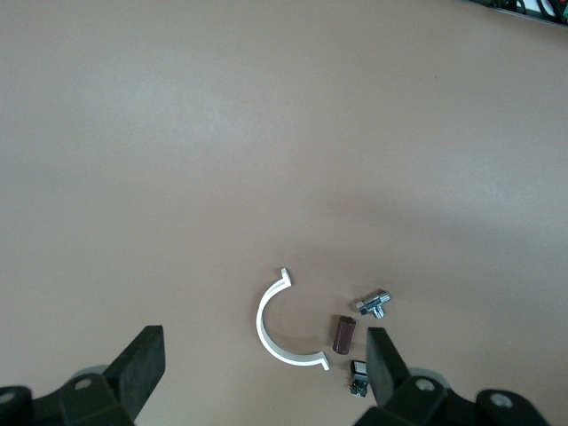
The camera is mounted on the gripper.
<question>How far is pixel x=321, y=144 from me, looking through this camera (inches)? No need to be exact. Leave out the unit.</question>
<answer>23</answer>
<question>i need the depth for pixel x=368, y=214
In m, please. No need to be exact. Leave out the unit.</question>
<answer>0.59</answer>
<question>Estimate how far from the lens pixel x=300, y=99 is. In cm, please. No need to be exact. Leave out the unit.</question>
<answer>56</answer>
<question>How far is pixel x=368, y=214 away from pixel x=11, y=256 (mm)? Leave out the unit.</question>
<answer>647</answer>
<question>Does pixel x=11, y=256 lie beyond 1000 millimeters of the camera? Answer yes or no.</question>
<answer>no</answer>
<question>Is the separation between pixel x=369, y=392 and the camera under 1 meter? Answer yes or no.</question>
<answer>yes</answer>
